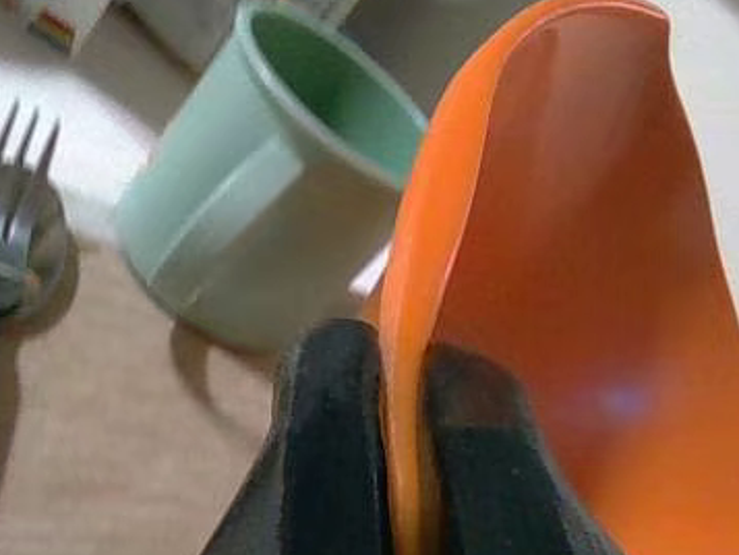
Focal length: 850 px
<question>Distance of the surface at (317, 243) from the lens?</question>
<answer>About 10 in.</answer>
<question>For the log: distance between the surface at (317, 243) and the surface at (237, 531)?</question>
<answer>Roughly 7 in.</answer>
<question>Distance of the pale green mug at pixel (253, 201) from the lens?</question>
<answer>It's roughly 8 in from the lens.</answer>
<question>What distance is the surface at (185, 63) from the camera at?</question>
<answer>The surface at (185, 63) sits about 15 in away.</answer>
<question>Find the depth of the surface at (195, 297).</question>
<answer>10 in.</answer>
<question>Using depth, how far is the surface at (195, 297) from the surface at (408, 123)?</question>
<answer>Close to 4 in.</answer>
